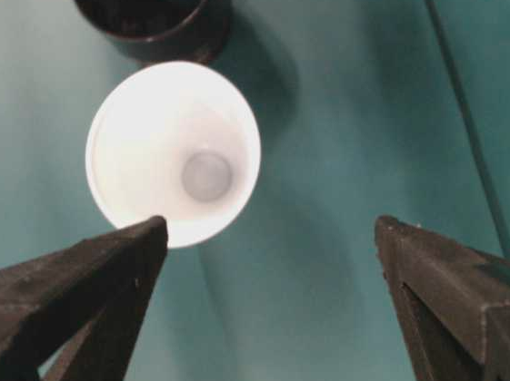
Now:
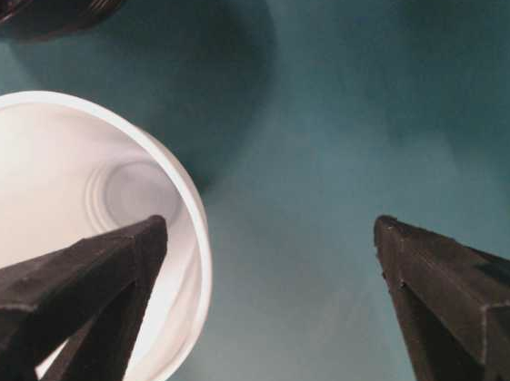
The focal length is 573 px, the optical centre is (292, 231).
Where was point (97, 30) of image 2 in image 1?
hidden
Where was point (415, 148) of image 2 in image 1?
[385, 159]
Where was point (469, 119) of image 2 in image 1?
[420, 143]
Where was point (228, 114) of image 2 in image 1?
[268, 131]
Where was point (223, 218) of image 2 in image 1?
[257, 196]
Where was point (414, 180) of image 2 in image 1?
[384, 180]
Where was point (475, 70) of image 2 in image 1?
[424, 114]
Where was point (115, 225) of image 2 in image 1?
[186, 194]
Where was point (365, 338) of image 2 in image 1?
[348, 289]
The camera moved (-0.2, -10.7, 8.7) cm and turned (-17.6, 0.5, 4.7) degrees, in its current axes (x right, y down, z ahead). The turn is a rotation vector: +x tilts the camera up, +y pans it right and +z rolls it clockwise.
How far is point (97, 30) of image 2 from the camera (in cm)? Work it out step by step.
Match in image 1: hidden, so can't triangulate
Depth by eye ≈ 19.4 cm
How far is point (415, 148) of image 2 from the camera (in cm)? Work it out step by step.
Match in image 1: (385, 159)
Lens distortion: small
Without the rotation = (385, 159) rotated by (17.6, -0.5, -4.7) degrees = (374, -41)
Parallax in y = -41 − 148 = -189 px
Pixels from centre = -41 − 231 = -272 px
Depth = (focal length × move down − pixels from centre × move ahead) ÷ parallax = (573 × (-10.7) − (-272) × 8.7) ÷ (-189) = (-6131.1 − (-2366.4)) ÷ (-189) = -3764.7 ÷ (-189) = 19.9 cm
